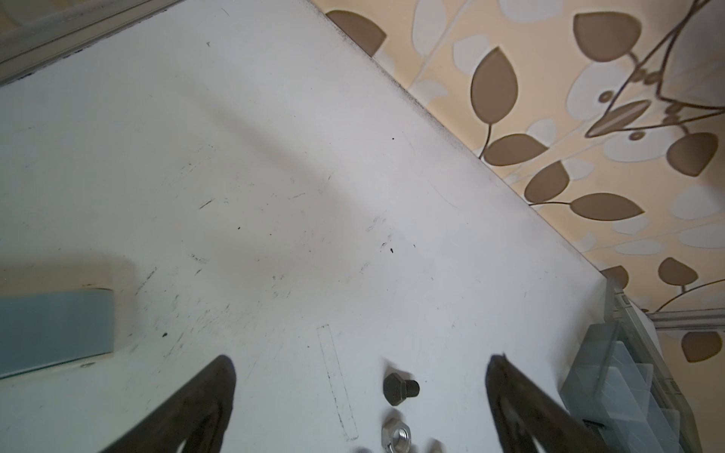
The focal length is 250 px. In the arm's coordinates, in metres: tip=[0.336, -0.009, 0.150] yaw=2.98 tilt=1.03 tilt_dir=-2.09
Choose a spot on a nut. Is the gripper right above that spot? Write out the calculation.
Nut: pixel (397, 436)
Going straight down, the gripper lands at: (270, 368)
Gap right in the image ≈ 0.114 m
Gap up in the image ≈ -0.051 m
Image right, in the arm's axes = (cos(yaw), sin(yaw)) = (cos(2.98), sin(2.98)) = (-0.987, 0.161)
Image up, in the arm's axes = (-sin(yaw), cos(yaw)) = (-0.161, -0.987)
Move = gap right · image right + gap up · image up = 0.114 · (-0.987, 0.161) + (-0.051) · (-0.161, -0.987) = (-0.104, 0.069) m
New position = tip + move = (0.336, -0.009) + (-0.104, 0.069) = (0.232, 0.060) m
Length of the move = √((-0.104)² + 0.069²) = 0.125 m
Lined up (within 0.02 m)? 0.125 ≥ 0.02, so no
